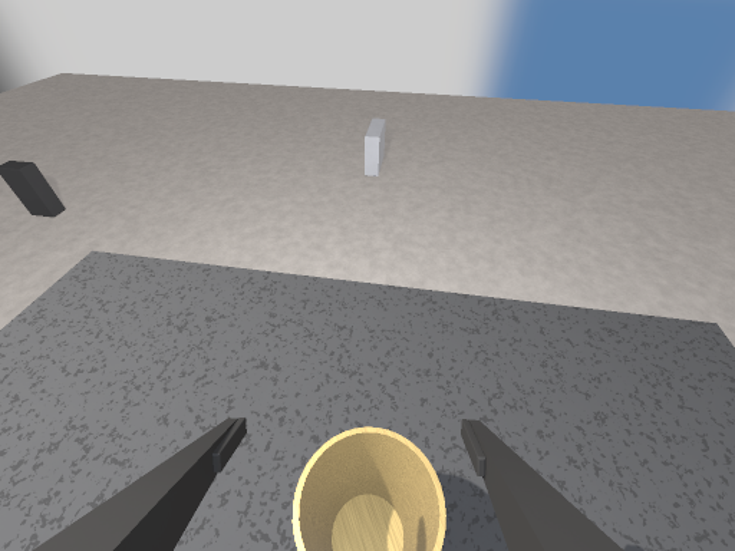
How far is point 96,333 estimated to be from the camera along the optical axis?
0.335 meters

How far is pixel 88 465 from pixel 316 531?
0.607ft

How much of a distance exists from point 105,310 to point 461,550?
38.2 cm

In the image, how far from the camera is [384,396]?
0.291 metres

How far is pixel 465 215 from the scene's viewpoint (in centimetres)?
209.4

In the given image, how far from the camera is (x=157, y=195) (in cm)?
222.8

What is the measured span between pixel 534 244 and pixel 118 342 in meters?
1.960

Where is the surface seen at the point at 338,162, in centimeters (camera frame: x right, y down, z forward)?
(-22.0, -84.3, 259.3)

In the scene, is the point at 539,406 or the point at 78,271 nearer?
the point at 539,406

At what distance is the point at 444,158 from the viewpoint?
8.738 ft

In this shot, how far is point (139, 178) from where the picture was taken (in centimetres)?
239.0

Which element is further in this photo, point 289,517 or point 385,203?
point 385,203

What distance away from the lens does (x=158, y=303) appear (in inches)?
14.33

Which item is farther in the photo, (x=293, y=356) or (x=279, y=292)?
(x=279, y=292)

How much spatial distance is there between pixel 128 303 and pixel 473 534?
1.229ft

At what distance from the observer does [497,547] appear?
0.218m

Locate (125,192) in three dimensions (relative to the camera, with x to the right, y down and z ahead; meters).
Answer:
(-1.571, -0.536, 2.250)
